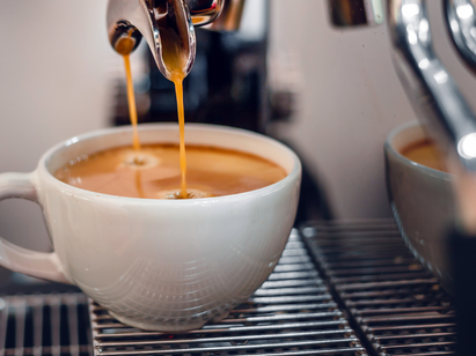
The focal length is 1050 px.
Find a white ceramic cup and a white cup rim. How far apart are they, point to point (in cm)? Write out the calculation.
White ceramic cup: at (149, 232), depth: about 36.0 cm
White cup rim: at (162, 201), depth: about 35.9 cm
Gap across the image: about 1.2 cm
Depth gap = 36.0 - 35.9 = 0.1 cm
Straight-line distance = sqrt(gap across the image^2 + depth gap^2) = sqrt(1.2^2 + 0.1^2) = 1.2 cm
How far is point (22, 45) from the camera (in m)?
0.50
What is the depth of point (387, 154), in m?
0.40
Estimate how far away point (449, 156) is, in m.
0.28
